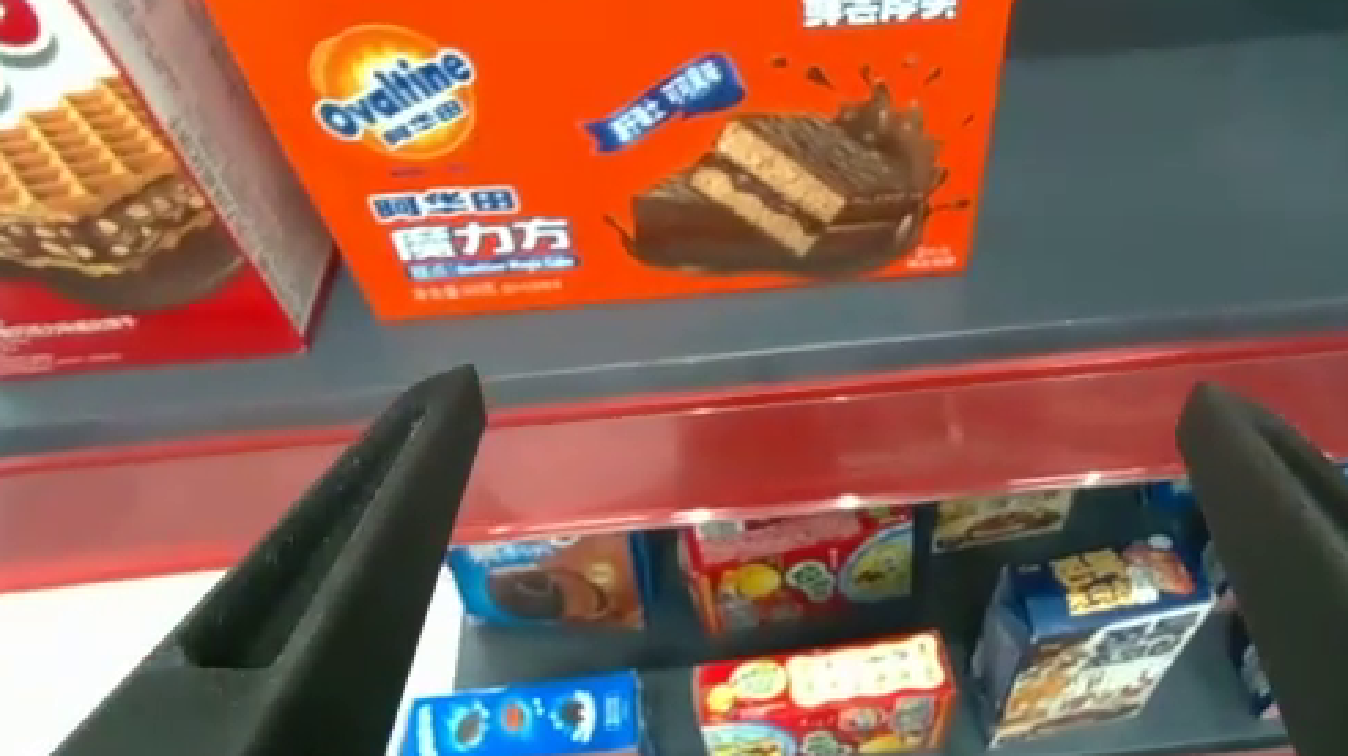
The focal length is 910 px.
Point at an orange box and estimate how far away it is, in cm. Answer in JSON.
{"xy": [612, 132], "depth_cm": 21.6}
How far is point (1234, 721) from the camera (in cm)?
57.7
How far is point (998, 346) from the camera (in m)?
0.25
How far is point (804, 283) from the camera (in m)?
0.26
